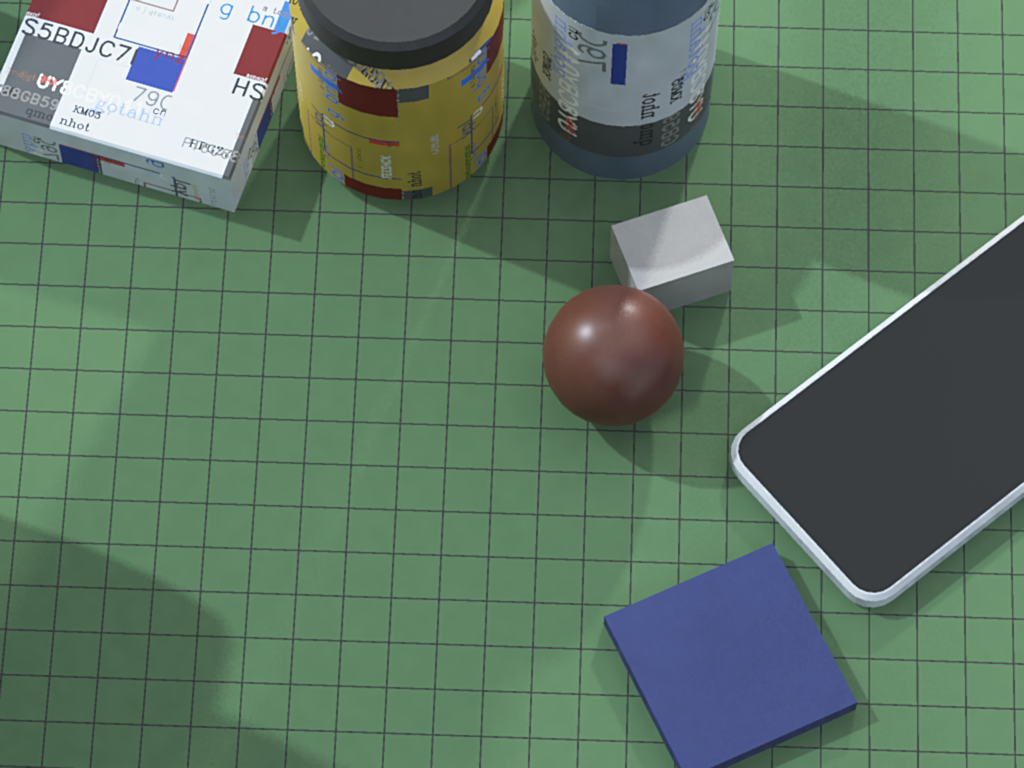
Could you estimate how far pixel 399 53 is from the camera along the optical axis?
117.4 centimetres

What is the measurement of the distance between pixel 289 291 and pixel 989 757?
0.259 meters

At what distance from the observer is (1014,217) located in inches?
49.49

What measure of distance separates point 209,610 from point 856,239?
23.4 centimetres

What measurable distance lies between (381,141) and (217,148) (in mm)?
56

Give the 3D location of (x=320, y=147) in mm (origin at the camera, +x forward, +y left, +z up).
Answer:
(1245, 59, 73)

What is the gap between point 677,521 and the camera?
121.4 cm

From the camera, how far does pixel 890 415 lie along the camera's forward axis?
48.02 inches

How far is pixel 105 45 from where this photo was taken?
125.6 centimetres

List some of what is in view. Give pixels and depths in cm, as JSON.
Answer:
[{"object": "block", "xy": [674, 254], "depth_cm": 122.8}]

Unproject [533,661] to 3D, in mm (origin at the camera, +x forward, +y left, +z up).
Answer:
(1195, -6, -82)

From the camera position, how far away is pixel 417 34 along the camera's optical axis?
1173 mm

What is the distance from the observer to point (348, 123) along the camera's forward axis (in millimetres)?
1215

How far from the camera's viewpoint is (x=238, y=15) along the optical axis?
1.260 m

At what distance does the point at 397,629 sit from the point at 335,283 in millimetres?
117
